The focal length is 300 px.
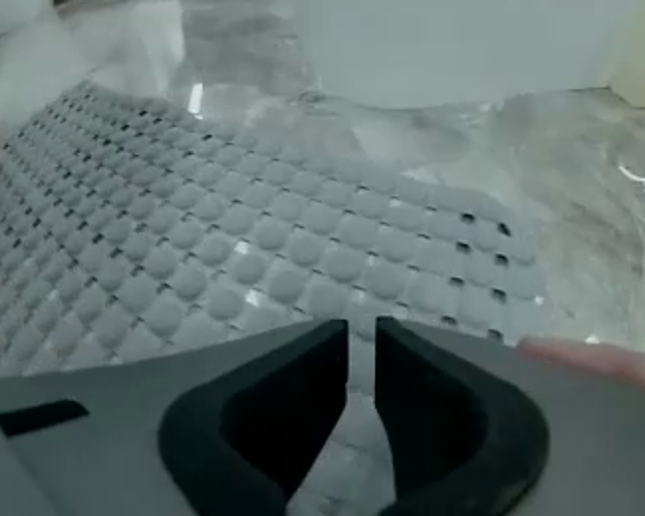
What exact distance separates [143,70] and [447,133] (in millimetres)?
503

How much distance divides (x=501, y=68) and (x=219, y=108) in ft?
1.181

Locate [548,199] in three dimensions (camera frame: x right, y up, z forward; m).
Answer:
(0.207, 0.044, 0.227)

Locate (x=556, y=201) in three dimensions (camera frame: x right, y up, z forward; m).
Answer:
(0.215, 0.041, 0.225)

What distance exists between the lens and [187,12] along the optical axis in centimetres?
60.3

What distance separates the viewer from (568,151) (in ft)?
0.827

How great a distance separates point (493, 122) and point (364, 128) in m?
0.156

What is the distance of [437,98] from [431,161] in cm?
11.3

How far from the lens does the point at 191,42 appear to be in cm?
46.7

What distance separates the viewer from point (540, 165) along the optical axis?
247 millimetres

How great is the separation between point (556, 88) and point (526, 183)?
0.235m

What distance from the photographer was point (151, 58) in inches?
17.40

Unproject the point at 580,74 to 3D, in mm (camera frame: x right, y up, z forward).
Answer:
(389, 255, 292)

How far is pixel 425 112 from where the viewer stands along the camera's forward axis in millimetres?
301

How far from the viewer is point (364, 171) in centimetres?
24.1

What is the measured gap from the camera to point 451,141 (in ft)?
0.900

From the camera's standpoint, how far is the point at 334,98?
323mm
